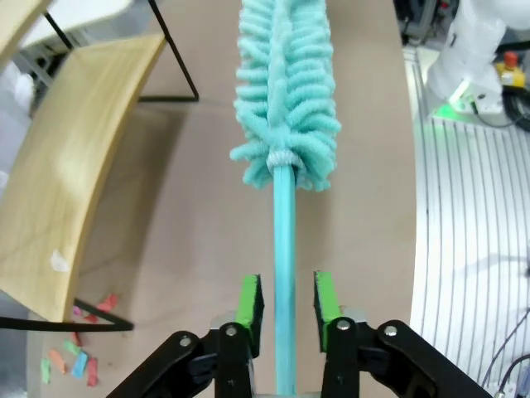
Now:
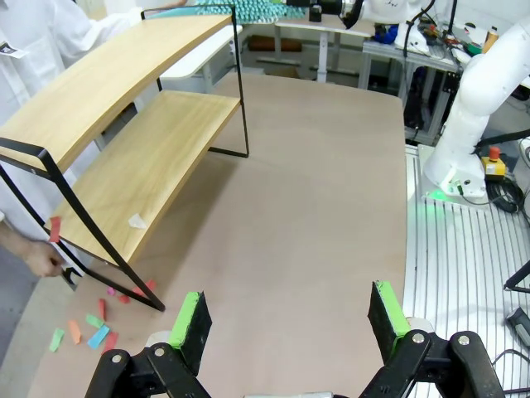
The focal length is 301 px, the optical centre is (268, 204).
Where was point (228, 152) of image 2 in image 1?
[171, 99]
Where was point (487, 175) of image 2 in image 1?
[503, 86]
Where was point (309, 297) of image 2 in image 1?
[298, 292]
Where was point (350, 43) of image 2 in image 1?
out of view
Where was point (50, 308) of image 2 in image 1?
hidden
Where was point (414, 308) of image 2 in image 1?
[428, 263]
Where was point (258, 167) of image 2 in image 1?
[214, 111]
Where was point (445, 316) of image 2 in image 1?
[464, 270]
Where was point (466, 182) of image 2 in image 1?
[480, 97]
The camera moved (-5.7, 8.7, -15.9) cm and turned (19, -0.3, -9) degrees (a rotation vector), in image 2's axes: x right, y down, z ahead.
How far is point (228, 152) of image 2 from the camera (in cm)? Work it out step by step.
In image 1: (171, 99)
Lens distortion: too large to triangulate
Depth by eye ≈ 72.1 cm
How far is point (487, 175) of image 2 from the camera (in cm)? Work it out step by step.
In image 1: (503, 86)
Lens distortion: too large to triangulate
Depth by eye ≈ 80.4 cm
